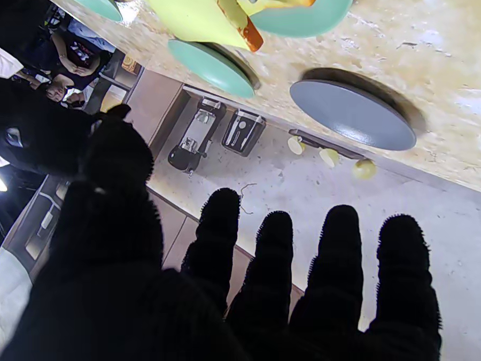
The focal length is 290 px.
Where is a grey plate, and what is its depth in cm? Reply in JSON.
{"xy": [343, 107], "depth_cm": 40.9}
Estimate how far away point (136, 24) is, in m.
0.574
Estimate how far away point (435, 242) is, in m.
0.530
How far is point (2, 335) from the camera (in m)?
0.904
